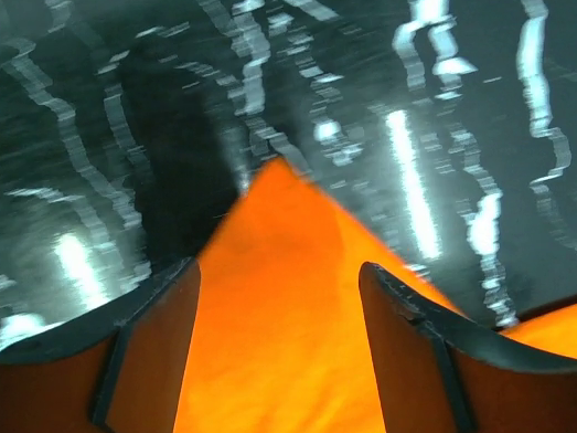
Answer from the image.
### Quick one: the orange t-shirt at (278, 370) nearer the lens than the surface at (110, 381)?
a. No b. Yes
a. No

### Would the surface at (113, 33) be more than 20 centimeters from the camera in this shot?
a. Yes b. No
b. No

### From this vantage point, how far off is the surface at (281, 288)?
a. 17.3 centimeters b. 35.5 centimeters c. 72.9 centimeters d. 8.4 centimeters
a. 17.3 centimeters

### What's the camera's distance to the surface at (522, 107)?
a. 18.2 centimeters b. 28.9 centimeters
a. 18.2 centimeters

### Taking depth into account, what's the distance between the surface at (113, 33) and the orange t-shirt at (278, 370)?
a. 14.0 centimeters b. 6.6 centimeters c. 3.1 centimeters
a. 14.0 centimeters

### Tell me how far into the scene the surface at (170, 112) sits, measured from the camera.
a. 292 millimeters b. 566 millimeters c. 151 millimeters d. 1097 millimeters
c. 151 millimeters

